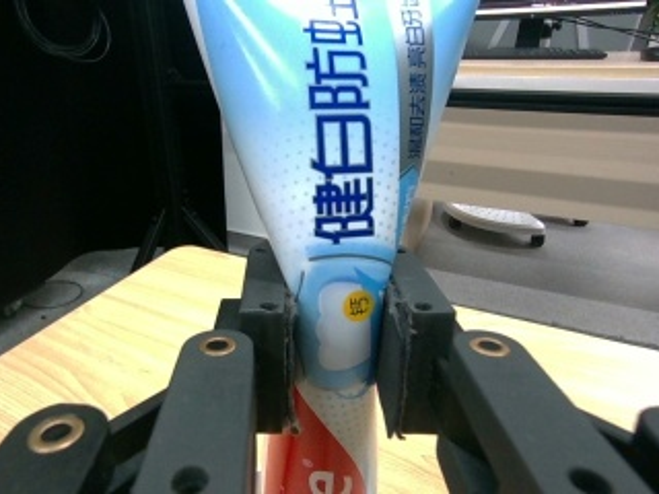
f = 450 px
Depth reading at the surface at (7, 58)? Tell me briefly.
Its depth is about 105.6 centimeters.
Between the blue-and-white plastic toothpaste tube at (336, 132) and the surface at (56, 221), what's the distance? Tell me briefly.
Around 150.8 centimeters.
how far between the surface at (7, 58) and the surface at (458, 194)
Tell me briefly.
About 136.0 centimeters, straight-line.
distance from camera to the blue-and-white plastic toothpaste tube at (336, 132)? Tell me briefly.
Looks like 7.7 centimeters.
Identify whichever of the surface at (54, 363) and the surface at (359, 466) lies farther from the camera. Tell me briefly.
the surface at (54, 363)
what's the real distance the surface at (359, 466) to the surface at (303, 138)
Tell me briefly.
Around 6.7 centimeters.
